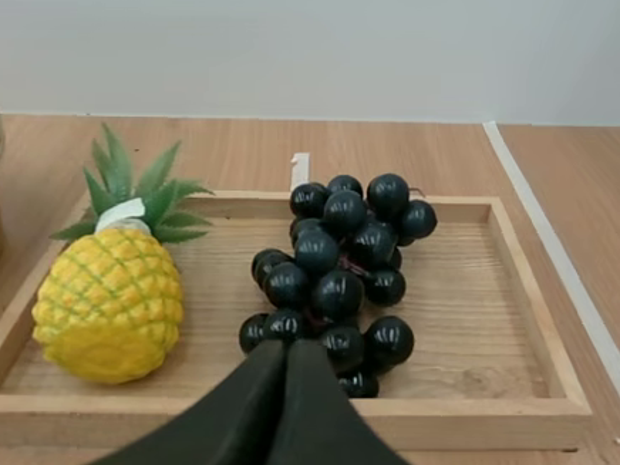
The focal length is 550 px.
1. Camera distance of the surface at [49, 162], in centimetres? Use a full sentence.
Looking through the camera, the surface at [49, 162] is about 42 centimetres away.
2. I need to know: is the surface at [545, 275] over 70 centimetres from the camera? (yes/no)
no
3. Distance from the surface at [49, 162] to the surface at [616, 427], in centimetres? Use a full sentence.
The real-world distance between the surface at [616, 427] and the surface at [49, 162] is approximately 41 centimetres.
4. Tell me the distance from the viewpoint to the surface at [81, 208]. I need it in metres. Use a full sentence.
Looking through the camera, the surface at [81, 208] is about 0.34 metres away.
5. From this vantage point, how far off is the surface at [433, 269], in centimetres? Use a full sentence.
Along the camera's viewing axis, the surface at [433, 269] is 31 centimetres out.
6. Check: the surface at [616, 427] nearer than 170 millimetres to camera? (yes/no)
no
